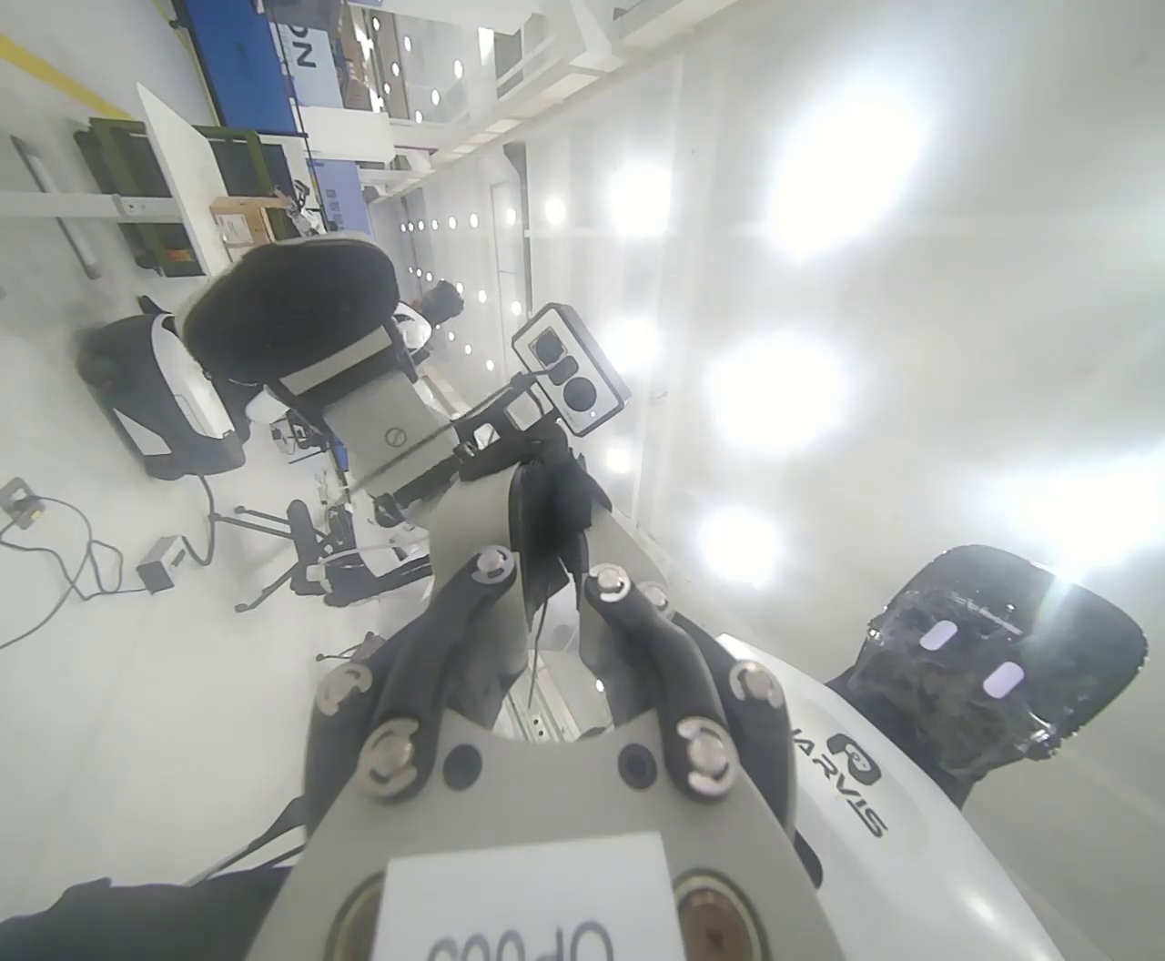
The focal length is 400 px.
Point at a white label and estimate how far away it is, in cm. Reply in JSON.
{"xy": [596, 899], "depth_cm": 5.1}
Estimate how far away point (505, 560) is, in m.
0.097
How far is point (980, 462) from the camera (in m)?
2.546
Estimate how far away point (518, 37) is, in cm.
448.9
